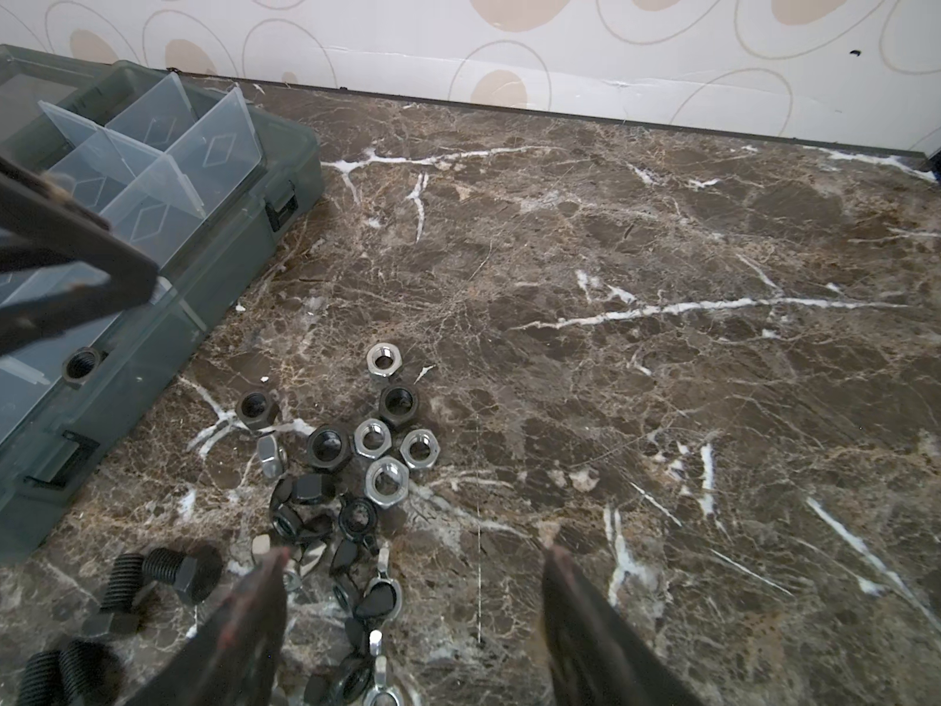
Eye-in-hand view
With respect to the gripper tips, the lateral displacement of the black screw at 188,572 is 11 cm left.
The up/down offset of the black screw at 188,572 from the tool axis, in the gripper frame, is 8 cm down.
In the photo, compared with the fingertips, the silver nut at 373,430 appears higher.
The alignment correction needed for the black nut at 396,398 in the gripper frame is 1 cm left and 5 cm down.
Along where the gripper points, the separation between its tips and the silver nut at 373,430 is 13 cm.
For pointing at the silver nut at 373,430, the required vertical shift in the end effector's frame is down.
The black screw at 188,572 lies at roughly 19 cm from the camera.
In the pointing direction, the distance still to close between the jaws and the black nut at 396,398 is 14 cm.
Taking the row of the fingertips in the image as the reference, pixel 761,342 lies above it.
